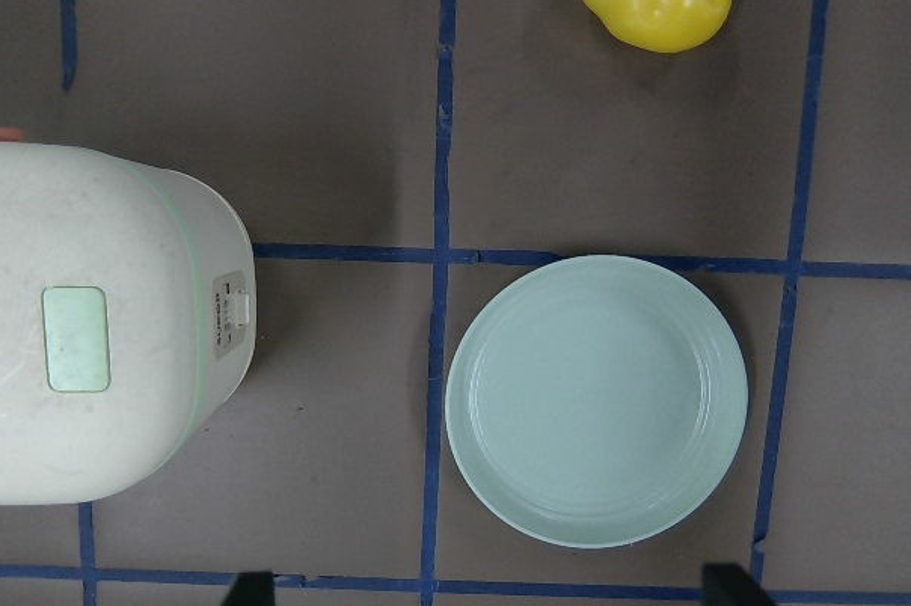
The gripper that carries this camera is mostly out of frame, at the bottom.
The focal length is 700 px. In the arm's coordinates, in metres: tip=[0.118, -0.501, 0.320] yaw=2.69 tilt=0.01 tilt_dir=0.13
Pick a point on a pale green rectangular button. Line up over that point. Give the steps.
Pale green rectangular button: pixel (74, 309)
Going straight down, the gripper lands at: (456, 371)
Gap right in the image: about -0.162 m
Gap up in the image: about 0.055 m
Image right, in the arm's axes = (cos(yaw), sin(yaw)) = (cos(2.69), sin(2.69)) = (-0.900, 0.436)
Image up, in the arm's axes = (-sin(yaw), cos(yaw)) = (-0.436, -0.900)
Move = gap right * image right + gap up * image up = -0.162 * (-0.900, 0.436) + 0.055 * (-0.436, -0.900) = (0.122, -0.120) m
New position = tip + move = (0.118, -0.501) + (0.122, -0.120) = (0.240, -0.621) m
Distance to move = sqrt(0.122^2 + (-0.120)^2) = 0.171 m
Lined up before moving (within 0.02 m)? 0.171 >= 0.02, so no
